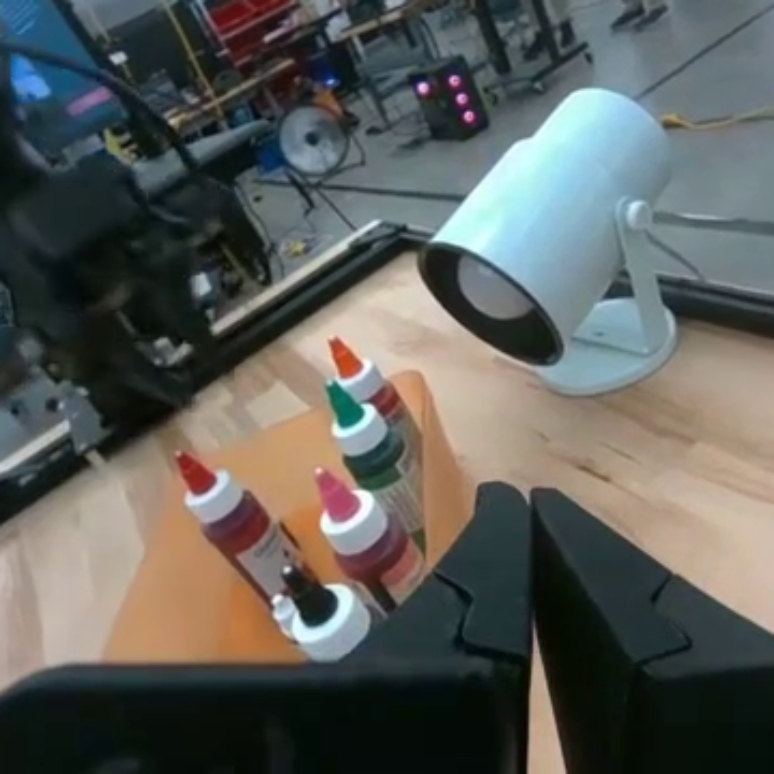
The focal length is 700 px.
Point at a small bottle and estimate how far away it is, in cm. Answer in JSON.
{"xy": [246, 534], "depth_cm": 38.7}
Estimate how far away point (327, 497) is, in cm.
30.7
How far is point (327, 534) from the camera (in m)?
0.307
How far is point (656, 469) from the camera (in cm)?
39.8
